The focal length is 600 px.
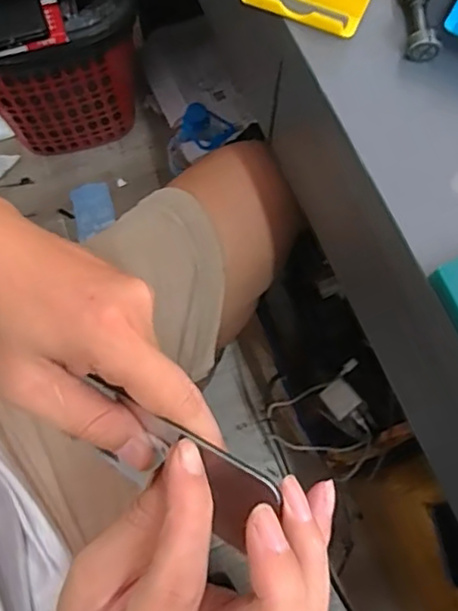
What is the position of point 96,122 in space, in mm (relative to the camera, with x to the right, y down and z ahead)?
(-233, -323, 1017)

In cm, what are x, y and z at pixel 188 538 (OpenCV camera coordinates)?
(-1.6, 8.7, 24.2)

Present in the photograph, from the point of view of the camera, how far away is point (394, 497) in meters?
0.70

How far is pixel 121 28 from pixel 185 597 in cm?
74.1

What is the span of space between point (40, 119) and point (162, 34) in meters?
0.29

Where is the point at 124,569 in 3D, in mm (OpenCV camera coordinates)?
(-44, 109, 269)

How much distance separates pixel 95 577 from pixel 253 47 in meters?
0.87

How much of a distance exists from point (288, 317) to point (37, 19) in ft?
1.65

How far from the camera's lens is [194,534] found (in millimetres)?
243

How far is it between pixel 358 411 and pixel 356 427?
0.02 meters

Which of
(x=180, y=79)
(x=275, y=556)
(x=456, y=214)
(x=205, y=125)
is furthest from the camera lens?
(x=180, y=79)

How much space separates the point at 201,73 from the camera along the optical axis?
102.7cm

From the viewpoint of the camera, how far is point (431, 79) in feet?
1.06

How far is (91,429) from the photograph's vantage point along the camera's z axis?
27.7cm

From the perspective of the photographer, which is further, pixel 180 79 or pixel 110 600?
pixel 180 79

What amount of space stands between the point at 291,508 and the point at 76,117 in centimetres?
87.7

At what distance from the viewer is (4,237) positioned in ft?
0.93

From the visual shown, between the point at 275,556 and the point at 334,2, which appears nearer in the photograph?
the point at 275,556

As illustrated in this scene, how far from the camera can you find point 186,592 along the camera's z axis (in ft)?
0.78

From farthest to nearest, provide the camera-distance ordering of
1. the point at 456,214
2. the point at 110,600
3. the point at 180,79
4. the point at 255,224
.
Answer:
the point at 180,79 → the point at 255,224 → the point at 456,214 → the point at 110,600

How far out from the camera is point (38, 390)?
267 millimetres

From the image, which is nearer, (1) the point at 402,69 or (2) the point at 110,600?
(2) the point at 110,600

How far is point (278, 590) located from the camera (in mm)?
218
